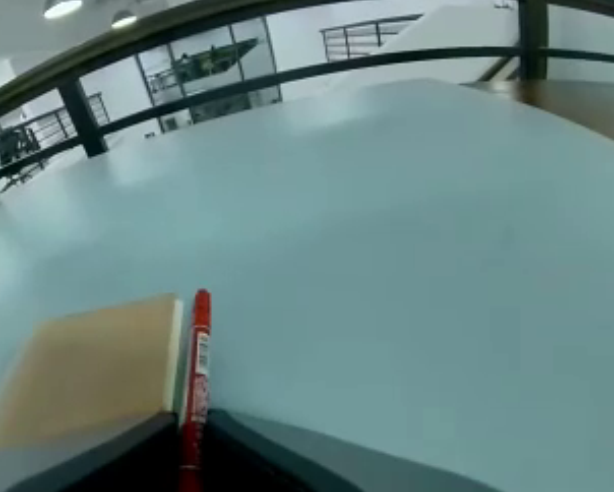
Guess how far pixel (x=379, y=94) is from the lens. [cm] 60.2 centimeters.
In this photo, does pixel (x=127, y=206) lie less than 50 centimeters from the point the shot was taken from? Yes.
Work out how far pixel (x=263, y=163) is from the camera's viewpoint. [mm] 360 millimeters.
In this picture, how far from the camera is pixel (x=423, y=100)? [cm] 52.3 centimeters.
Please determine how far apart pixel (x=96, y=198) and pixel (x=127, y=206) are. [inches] 3.6 inches.
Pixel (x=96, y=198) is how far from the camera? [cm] 35.4 centimeters.
